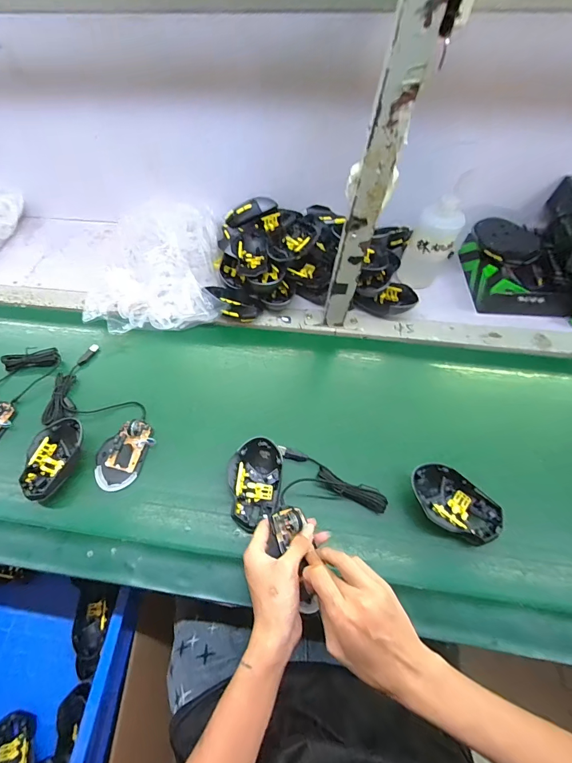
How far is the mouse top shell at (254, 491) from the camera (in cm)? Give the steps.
Edges: (252, 438), (252, 533)
True size ≈ 13.4 cm
Size in pixels = 533 - 438 = 95 px
Focal length ≈ 350 px
Distance = focal length * true size / size in pixels = 350 * 13.4 / 95 = 49.4 cm
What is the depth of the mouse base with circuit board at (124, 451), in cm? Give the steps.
Edges: (140, 419), (104, 491)
True size ≈ 12.2 cm
Size in pixels = sqrt((140 - 104)^2 + (491 - 419)^2) = 80 px
Distance = focal length * true size / size in pixels = 350 * 12.2 / 80 = 53.4 cm
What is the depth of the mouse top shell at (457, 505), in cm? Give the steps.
Edges: (413, 471), (498, 537)
True size ≈ 14.6 cm
Size in pixels = sqrt((498 - 413)^2 + (537 - 471)^2) = 108 px
Distance = focal length * true size / size in pixels = 350 * 14.6 / 108 = 47.3 cm
